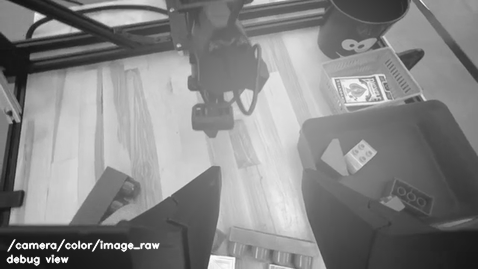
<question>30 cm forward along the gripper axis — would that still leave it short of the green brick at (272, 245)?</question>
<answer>no</answer>
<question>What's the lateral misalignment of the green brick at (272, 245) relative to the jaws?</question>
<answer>For the green brick at (272, 245): 3.7 cm right.</answer>
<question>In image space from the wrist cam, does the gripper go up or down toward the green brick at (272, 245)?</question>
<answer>Shift down, then it points at the green brick at (272, 245).</answer>
